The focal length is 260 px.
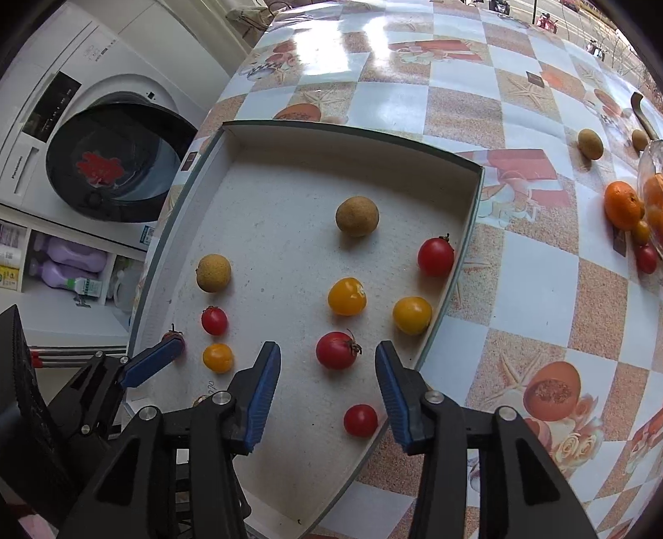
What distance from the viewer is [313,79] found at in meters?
0.22

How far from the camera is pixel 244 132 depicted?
19.4 cm

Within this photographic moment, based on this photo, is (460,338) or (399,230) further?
(399,230)

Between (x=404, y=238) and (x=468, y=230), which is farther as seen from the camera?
(x=404, y=238)

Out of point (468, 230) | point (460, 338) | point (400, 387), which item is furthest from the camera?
point (460, 338)

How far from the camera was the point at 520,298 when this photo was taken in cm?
12.9

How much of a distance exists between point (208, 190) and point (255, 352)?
0.15 metres

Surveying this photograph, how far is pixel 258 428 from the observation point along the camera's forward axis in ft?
0.23

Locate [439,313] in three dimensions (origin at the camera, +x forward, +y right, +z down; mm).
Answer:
(115, 52, 21)

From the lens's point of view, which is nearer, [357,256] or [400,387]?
[400,387]

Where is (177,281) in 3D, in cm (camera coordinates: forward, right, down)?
(20.9, -14.3, 0.9)

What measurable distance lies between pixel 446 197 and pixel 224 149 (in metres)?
0.19

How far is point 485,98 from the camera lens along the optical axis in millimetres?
159

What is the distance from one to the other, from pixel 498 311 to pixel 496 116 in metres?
0.16

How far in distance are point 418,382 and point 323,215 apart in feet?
0.41

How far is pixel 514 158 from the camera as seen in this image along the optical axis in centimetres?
14.5

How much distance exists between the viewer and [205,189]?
204 millimetres

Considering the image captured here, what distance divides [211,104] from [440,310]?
135.5 centimetres

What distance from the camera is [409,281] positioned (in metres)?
0.15

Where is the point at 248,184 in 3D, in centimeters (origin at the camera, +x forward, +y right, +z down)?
(20.3, -7.0, -7.3)

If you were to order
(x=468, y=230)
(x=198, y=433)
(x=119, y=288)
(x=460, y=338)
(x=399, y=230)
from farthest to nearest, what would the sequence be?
(x=119, y=288), (x=399, y=230), (x=460, y=338), (x=468, y=230), (x=198, y=433)

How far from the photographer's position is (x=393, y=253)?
0.513 feet

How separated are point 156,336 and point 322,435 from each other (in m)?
0.18
